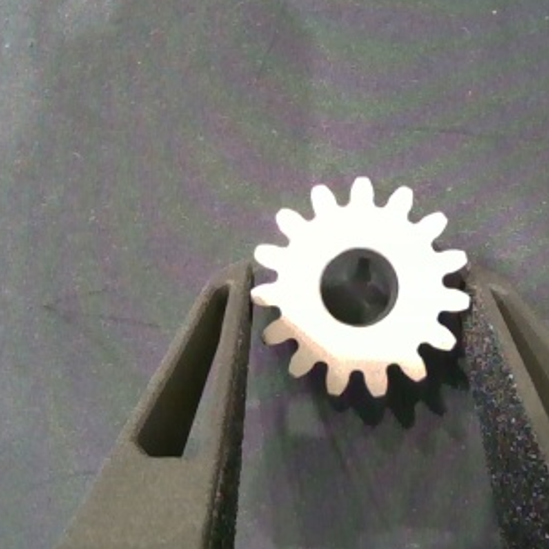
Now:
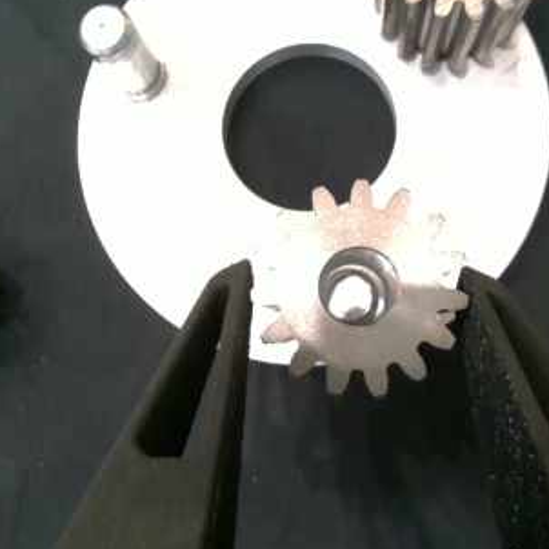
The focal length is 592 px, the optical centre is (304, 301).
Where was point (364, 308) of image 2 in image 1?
moved
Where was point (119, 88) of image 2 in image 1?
out of view
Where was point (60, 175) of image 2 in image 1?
out of view
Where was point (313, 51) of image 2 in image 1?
out of view
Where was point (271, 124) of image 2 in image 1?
out of view
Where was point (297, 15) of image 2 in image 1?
out of view
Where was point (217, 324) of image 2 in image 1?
on the gripper
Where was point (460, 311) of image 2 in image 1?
on the gripper
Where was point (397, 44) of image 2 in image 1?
out of view
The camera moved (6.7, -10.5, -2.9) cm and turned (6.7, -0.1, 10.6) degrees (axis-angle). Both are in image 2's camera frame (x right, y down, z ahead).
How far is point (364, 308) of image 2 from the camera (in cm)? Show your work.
Match in image 1: it moved, so can't triangulate
Depth ≈ 11.5 cm
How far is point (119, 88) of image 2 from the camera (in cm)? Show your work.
Match in image 1: out of view, so can't triangulate
Depth ≈ 16.9 cm
